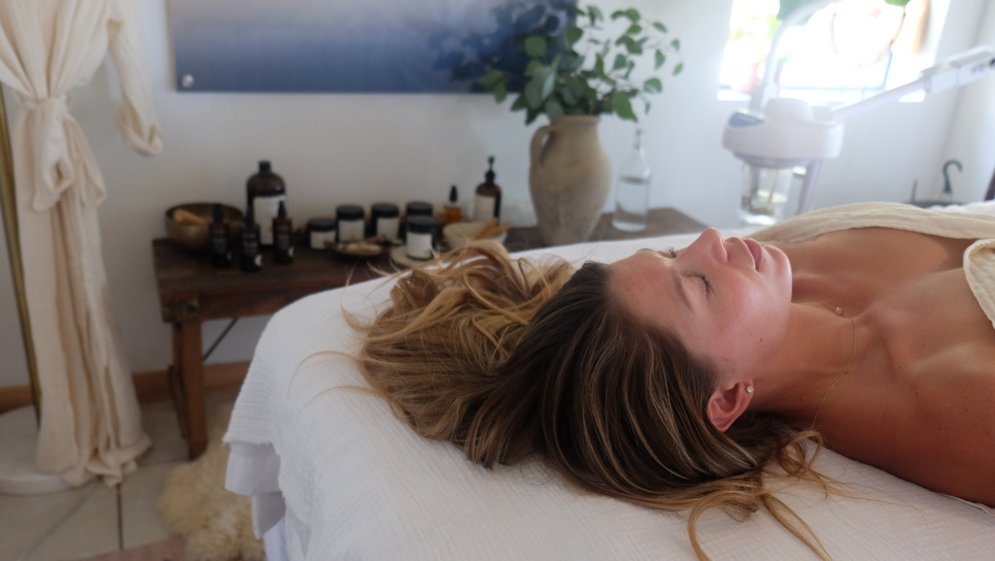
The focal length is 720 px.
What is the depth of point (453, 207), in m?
2.156
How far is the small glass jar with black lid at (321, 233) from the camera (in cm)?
198.0
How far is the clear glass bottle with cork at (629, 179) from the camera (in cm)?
237.7
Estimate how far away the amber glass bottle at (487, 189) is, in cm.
215.8
